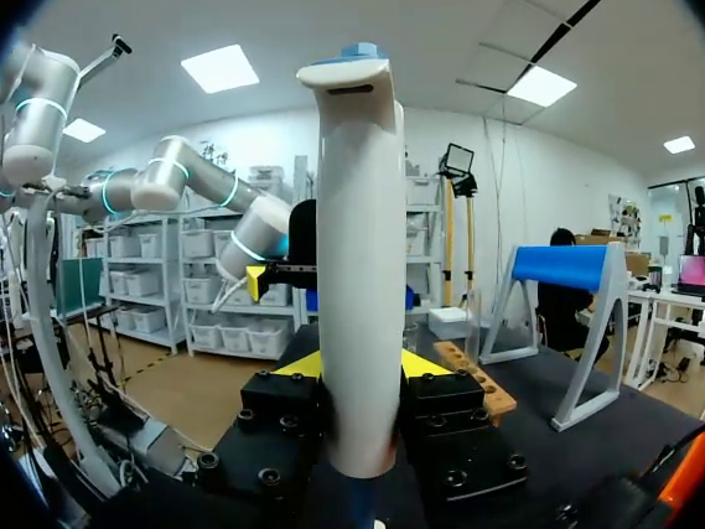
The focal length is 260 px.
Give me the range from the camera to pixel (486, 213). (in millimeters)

2542 mm from the camera.

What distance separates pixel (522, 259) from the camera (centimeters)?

46.7 cm or so.

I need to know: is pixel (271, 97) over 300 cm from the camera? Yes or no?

no

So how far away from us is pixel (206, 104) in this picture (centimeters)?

That's 215.9 cm.

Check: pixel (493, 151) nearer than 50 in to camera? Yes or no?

no

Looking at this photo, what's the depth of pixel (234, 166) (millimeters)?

Roughly 2549 mm from the viewpoint.

